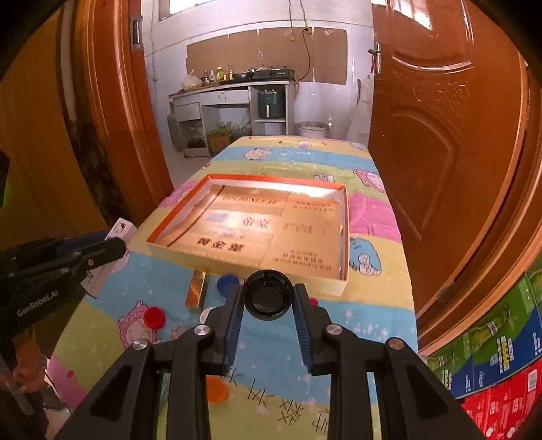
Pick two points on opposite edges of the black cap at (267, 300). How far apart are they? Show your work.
True span ≈ 3.1 cm
Edges: (267, 269), (267, 320)
Span in the image = 320 - 269 = 51 px
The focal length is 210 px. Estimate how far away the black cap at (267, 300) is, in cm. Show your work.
Depth = focal length · true span / span in the image = 210 · 3.1 / 51 = 12.8 cm
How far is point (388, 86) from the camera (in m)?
0.646
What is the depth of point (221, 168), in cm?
54.8
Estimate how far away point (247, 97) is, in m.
1.530
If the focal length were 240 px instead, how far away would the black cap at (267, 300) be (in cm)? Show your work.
Depth = focal length · true span / span in the image = 240 · 3.1 / 51 = 14.6 cm
